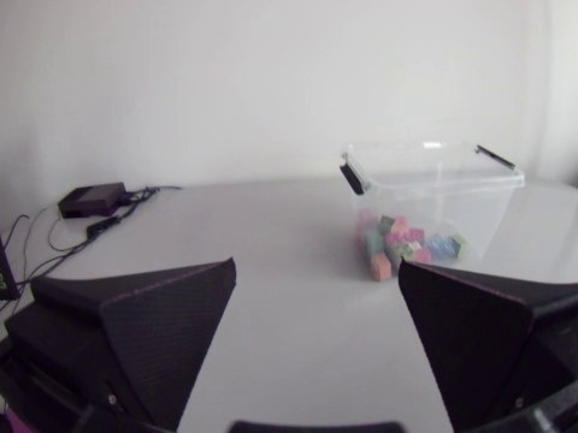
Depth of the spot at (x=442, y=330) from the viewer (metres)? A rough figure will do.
Close to 0.07m.
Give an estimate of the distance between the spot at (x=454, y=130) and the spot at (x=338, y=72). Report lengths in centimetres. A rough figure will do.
I get 40cm.
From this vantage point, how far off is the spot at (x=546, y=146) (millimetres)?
Looks like 695mm.
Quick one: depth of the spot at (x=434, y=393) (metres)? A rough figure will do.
0.24m or so.
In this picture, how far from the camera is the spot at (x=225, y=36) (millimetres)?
576mm.
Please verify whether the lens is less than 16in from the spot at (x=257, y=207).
No.
